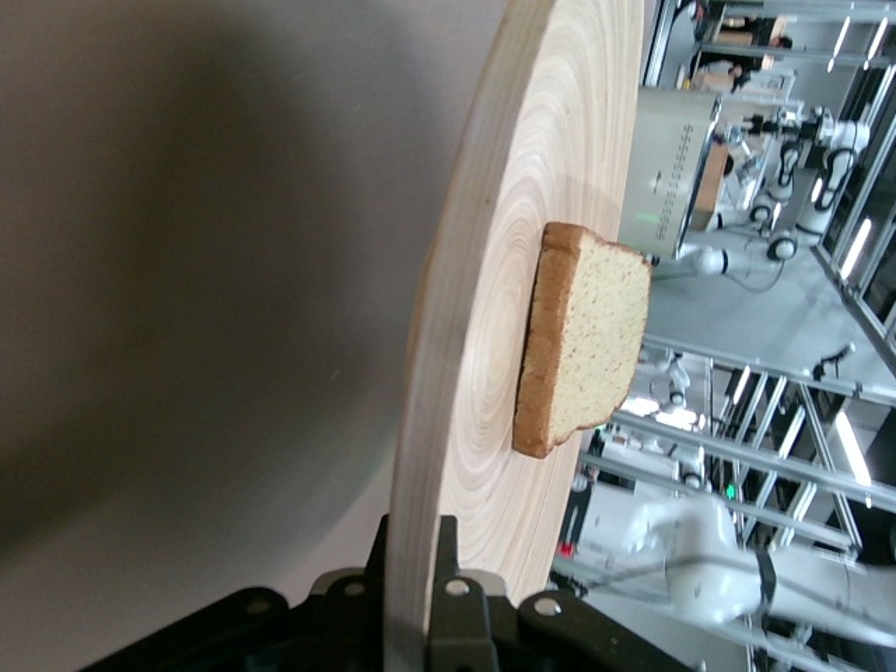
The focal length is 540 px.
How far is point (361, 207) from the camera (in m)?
0.293
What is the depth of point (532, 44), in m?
0.109
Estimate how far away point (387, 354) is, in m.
0.370
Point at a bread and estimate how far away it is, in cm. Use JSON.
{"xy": [581, 343], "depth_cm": 24.5}
